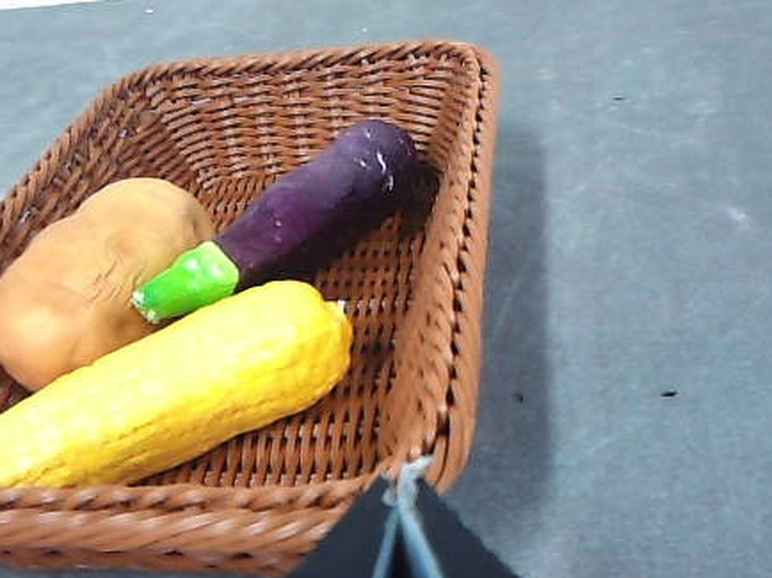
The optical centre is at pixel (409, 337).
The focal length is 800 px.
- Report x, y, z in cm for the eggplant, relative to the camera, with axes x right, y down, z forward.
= (-3.5, -4.8, 30.2)
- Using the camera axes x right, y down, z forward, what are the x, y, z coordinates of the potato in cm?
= (-11.1, -0.8, 25.7)
